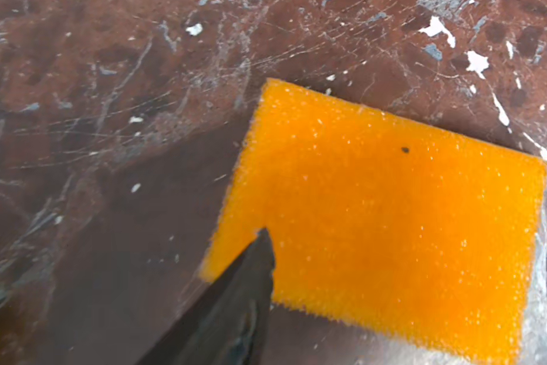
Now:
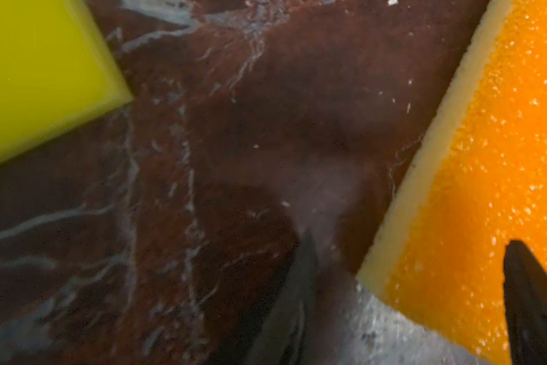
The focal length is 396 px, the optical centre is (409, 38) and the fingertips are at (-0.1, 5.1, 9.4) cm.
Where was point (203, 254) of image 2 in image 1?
out of view
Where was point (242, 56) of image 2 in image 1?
[43, 295]
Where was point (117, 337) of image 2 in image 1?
out of view
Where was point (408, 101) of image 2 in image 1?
[174, 253]
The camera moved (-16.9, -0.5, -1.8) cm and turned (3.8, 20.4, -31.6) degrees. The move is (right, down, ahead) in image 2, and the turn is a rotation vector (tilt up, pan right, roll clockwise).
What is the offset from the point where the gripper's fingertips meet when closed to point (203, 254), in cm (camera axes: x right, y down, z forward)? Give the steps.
In image 1: out of view, so can't triangulate
Estimated depth ≈ 9.3 cm
Right of the camera ≈ -4.8 cm
Down from the camera ≈ 4.7 cm
Offset = (right, down, depth) - fingertips = (-4.8, 4.7, 9.3) - (-0.1, 5.1, 9.4) = (-4.7, -0.4, -0.1) cm
Between the fingers? maybe
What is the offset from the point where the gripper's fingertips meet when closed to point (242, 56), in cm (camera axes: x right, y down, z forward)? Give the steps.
In image 1: (43, 295)
Lens distortion: small
Without the rotation = (43, 295) rotated by (-3.8, -20.4, 31.6) degrees = (-611, 64)
Disparity in x = -611 - 242 = -853 px
Pixels from centre = -611 - 409 = -1020 px
Depth = (focal length · move right - pixels from centre · move ahead) / disparity = (396 · (-16.9) - (-1020) · (-1.8)) / (-853) = (-6692.4 - 1836) / (-853) = -8528.4 / (-853) = 10.0 cm
Right of the camera = (x - centre x) · depth / focal length = (242 - 409) · 10.0 / 396 = -4.2 cm
Down from the camera = (y - centre y) · depth / focal length = (56 - 38) · 10.0 / 396 = 0.5 cm
Offset = (right, down, depth) - fingertips = (-4.2, 0.5, 10.0) - (-0.1, 5.1, 9.4) = (-4.1, -4.6, 0.6) cm
Between the fingers? no
